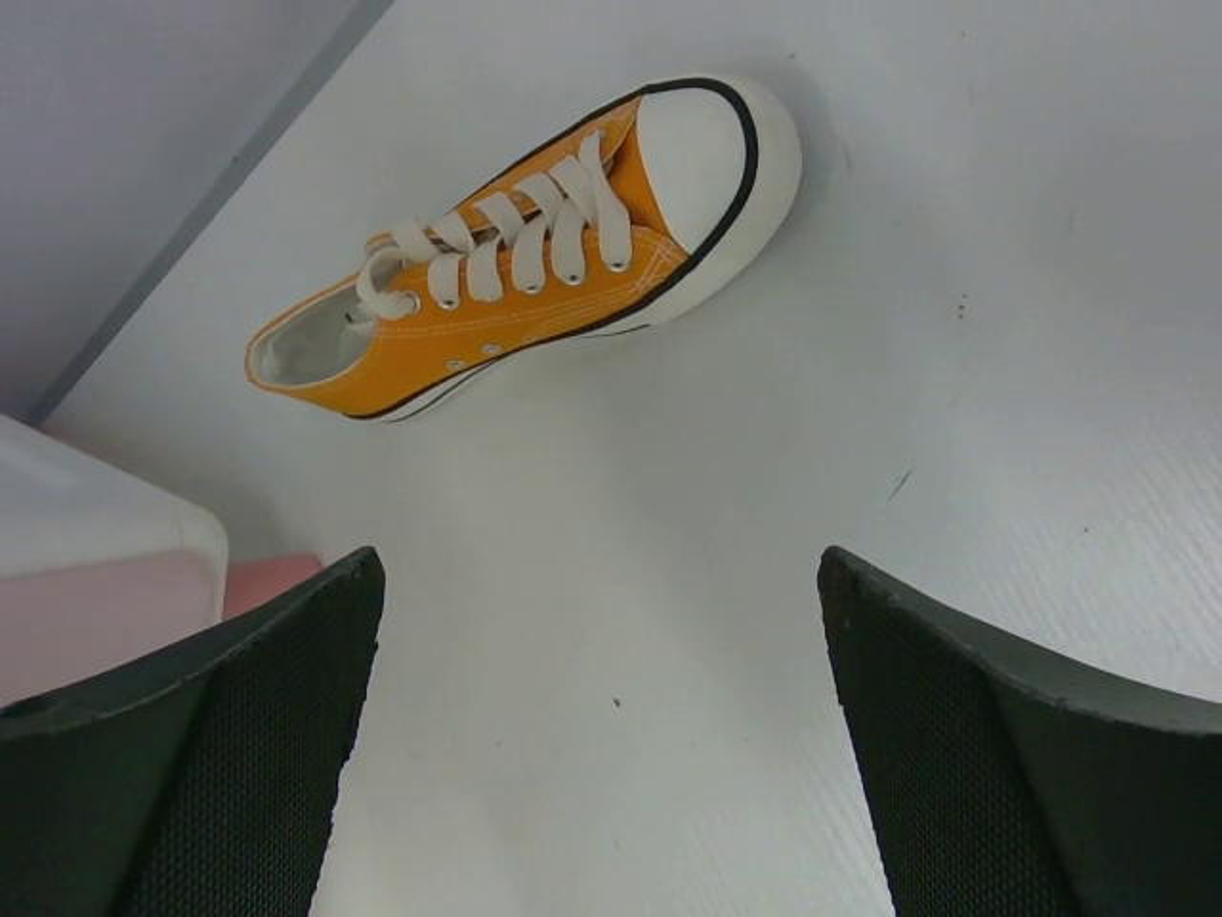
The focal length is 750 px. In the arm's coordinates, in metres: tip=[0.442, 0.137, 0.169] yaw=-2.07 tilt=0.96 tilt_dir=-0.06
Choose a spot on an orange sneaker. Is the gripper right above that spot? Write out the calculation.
Orange sneaker: at (634, 214)
Where the gripper would land: (815, 504)
Offset right in the image ≈ -0.049 m
Offset up in the image ≈ 0.102 m
Image right, in the arm's axes = (cos(yaw), sin(yaw)) = (cos(-2.07), sin(-2.07)) = (-0.479, -0.878)
Image up, in the arm's axes = (-sin(yaw), cos(yaw)) = (0.878, -0.479)
Move = offset right × image right + offset up × image up = -0.049 × (-0.479, -0.878) + 0.102 × (0.878, -0.479) = (0.113, -0.006) m
Target = tip + move = (0.442, 0.137) + (0.113, -0.006) = (0.555, 0.131) m
Distance to move = √(0.113² + (-0.006)²) = 0.113 m
Lined up (within 0.02 m)? 0.113 ≥ 0.02, so no
